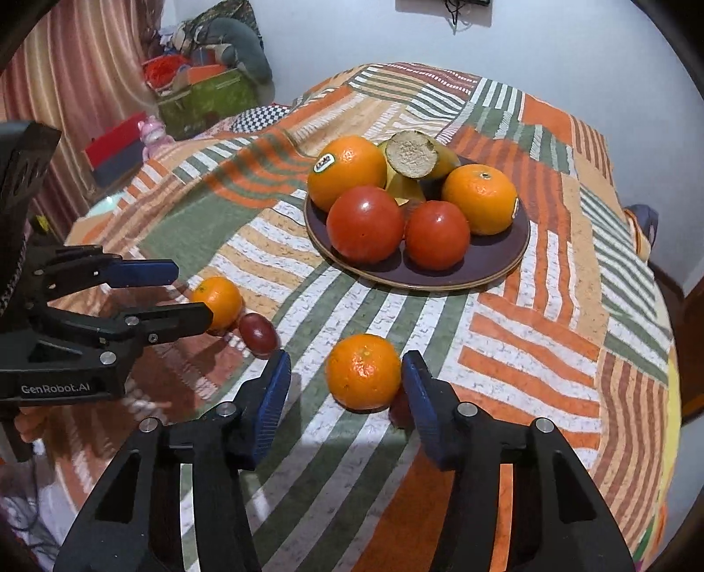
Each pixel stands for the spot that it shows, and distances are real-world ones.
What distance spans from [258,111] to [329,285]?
33.09 inches

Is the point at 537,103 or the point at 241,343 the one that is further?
the point at 537,103

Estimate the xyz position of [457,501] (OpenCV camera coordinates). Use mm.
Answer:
(25, 47, 43)

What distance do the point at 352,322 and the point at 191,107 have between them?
148.2 centimetres

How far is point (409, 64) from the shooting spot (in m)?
0.414

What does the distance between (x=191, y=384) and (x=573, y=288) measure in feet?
0.909

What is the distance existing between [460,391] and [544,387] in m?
0.059

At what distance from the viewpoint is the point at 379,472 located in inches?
4.18

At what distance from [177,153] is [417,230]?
1.168ft

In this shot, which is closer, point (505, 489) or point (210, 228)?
point (505, 489)

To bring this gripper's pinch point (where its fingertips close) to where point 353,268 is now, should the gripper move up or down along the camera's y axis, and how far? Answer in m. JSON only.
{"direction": "up", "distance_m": 0.052}

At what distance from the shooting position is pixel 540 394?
0.396 ft

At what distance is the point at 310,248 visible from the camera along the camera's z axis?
0.205 m

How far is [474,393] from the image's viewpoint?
12.5 centimetres

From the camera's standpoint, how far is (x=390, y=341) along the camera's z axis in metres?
0.149

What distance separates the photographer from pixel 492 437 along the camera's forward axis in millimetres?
60

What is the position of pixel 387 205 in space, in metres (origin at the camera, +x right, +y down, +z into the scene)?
(0.026, -0.052, 0.158)

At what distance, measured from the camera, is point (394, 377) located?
0.118 m

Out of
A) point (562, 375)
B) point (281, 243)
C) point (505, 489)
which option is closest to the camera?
point (505, 489)

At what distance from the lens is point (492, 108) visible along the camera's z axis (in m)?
0.349

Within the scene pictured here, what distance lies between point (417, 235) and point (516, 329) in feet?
0.290

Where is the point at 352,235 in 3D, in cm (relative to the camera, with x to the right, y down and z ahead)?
(0.5, -3.3, 16.0)

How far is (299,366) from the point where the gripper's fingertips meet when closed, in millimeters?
30

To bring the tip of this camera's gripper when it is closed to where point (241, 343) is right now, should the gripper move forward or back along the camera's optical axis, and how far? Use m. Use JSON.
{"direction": "forward", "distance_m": 0.025}

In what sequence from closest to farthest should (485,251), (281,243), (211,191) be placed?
(485,251), (281,243), (211,191)

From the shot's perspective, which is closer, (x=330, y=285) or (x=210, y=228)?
(x=330, y=285)

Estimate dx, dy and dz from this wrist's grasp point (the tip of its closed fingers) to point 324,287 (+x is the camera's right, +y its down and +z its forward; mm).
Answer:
(-13, -39, 46)
